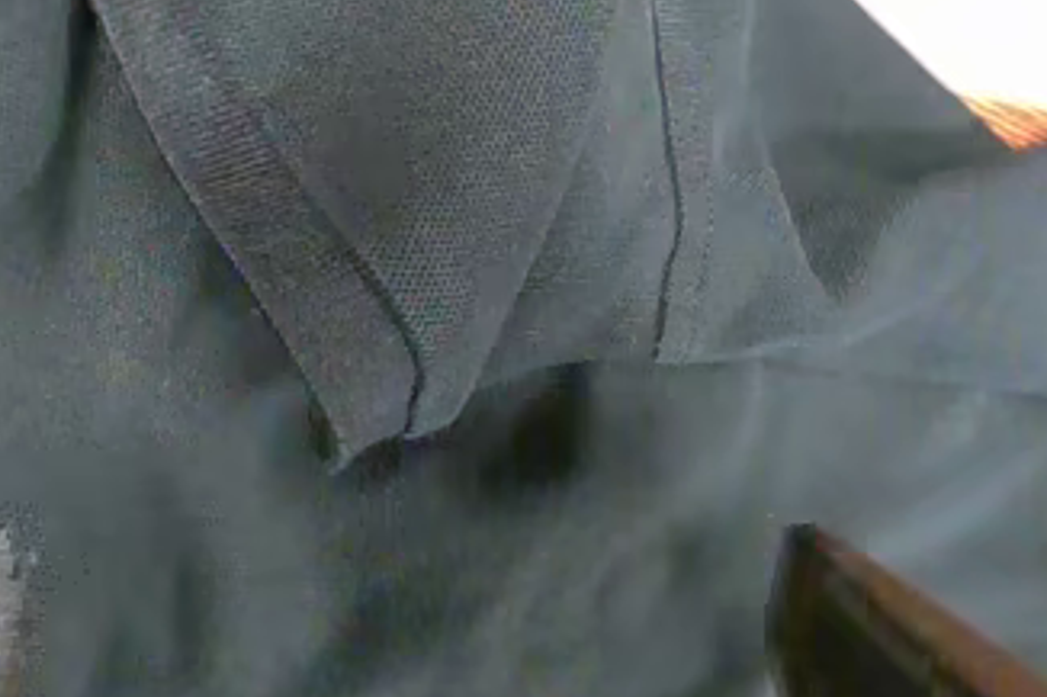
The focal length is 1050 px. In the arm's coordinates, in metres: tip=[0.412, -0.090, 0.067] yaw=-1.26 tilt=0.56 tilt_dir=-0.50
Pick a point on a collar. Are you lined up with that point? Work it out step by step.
Collar: pixel (309, 110)
Going straight down, the gripper lands at: (195, 378)
Error right in the picture: about 0.012 m
Error up in the picture: about 0.043 m
Picture right, in the arm's axes = (cos(yaw), sin(yaw)) = (cos(-1.26), sin(-1.26)) = (0.306, -0.952)
Picture up, in the arm's axes = (-sin(yaw), cos(yaw)) = (0.952, 0.306)
Move = error right * picture right + error up * picture up = 0.012 * (0.306, -0.952) + 0.043 * (0.952, 0.306) = (0.045, 0.002) m
New position = tip + move = (0.412, -0.090) + (0.045, 0.002) = (0.457, -0.088) m
Length of the move = sqrt(0.045^2 + 0.002^2) = 0.045 m
Lined up (within 0.02 m)? 0.045 >= 0.02, so no
